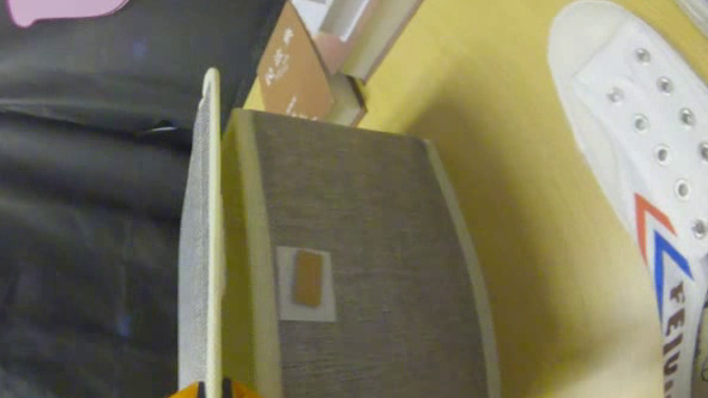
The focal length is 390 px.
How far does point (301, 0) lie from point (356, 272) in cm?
37.1

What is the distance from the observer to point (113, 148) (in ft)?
2.824

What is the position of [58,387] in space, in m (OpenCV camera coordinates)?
(-0.574, 0.451, 0.544)

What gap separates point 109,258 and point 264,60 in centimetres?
60.5

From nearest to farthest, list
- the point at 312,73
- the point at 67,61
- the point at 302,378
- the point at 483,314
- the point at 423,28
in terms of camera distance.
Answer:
1. the point at 302,378
2. the point at 483,314
3. the point at 423,28
4. the point at 312,73
5. the point at 67,61

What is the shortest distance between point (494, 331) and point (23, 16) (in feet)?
3.440

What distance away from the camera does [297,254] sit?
19.0 centimetres

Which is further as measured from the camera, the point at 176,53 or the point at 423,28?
the point at 176,53

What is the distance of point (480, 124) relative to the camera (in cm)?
29.9

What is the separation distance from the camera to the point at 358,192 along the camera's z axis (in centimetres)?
23.9

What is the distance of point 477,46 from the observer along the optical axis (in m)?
0.298

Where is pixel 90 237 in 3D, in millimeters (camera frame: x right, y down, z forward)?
(-598, 97, 752)

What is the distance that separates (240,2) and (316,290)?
804 mm

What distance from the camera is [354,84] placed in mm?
425

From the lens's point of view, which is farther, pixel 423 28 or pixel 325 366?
pixel 423 28

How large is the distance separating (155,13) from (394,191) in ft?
2.548

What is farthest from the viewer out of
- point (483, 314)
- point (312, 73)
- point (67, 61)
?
point (67, 61)

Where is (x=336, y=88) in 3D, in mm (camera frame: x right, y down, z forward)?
(-13, -138, 418)

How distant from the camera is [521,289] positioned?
0.248m

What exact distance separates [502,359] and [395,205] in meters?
0.145

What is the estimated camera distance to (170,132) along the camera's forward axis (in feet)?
3.187

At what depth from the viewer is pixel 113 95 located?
857 millimetres

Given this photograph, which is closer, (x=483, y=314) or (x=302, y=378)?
(x=302, y=378)
